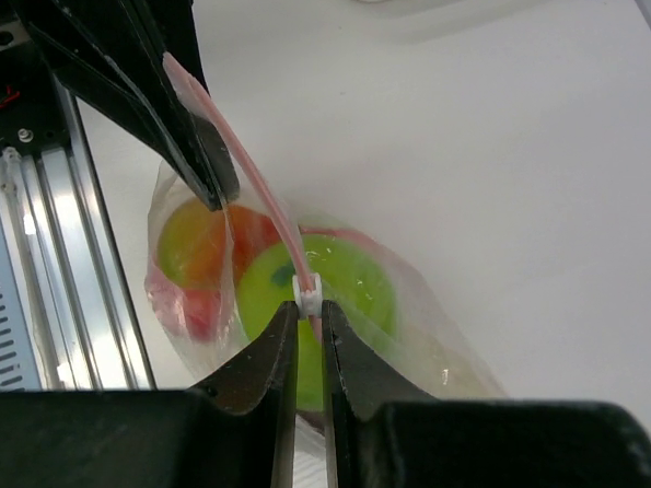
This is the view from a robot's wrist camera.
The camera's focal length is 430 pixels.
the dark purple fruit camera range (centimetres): dark purple fruit not found
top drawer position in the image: top drawer not found
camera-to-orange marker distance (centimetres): not in the image
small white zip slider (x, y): (x=309, y=289)
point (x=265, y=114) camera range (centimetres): 46
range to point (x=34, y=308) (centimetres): 39
